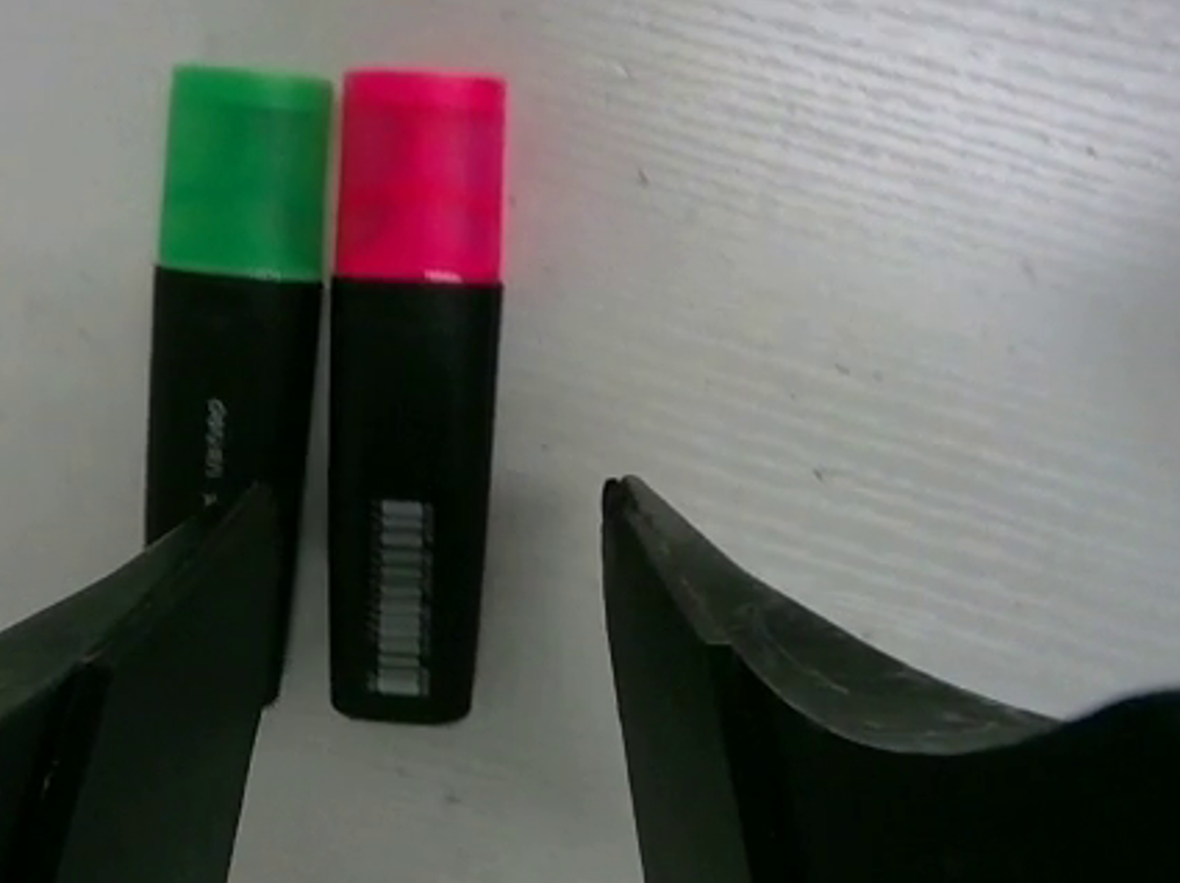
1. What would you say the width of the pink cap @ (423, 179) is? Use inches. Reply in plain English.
To grasp the pink cap @ (423, 179), the gripper must open about 1 inch.
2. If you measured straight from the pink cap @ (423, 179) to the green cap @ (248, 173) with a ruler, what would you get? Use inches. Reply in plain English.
The green cap @ (248, 173) lies at a distance from the pink cap @ (423, 179) of about 1 inch.
